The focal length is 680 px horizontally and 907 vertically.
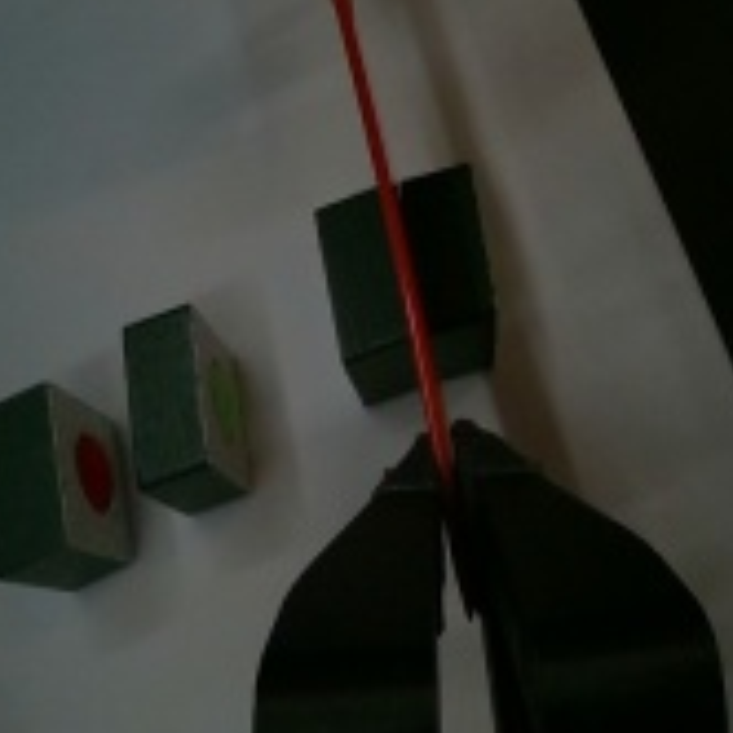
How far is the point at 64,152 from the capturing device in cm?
24.9

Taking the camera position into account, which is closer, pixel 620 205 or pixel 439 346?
pixel 439 346

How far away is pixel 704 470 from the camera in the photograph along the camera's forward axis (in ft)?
0.583

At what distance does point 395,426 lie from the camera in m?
0.198

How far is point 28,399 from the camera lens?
184 mm

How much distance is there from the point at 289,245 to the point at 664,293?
0.381 feet

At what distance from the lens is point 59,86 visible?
0.257m

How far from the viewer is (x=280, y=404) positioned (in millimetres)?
208

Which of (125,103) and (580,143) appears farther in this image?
(125,103)

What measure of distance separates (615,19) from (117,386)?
18.5 centimetres

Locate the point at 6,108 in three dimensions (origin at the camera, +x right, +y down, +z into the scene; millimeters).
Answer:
(-131, -71, 260)

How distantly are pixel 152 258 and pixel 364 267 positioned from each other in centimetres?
8.8

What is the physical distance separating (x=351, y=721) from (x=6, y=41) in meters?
0.266

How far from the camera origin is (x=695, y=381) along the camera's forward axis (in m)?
0.184

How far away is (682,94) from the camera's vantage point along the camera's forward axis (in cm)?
20.6

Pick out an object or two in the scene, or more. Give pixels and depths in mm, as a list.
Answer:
- white board (134,178): 240 mm

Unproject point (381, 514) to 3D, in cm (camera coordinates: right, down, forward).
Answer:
(0.2, 1.6, 10.1)

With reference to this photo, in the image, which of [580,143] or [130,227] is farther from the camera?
[130,227]
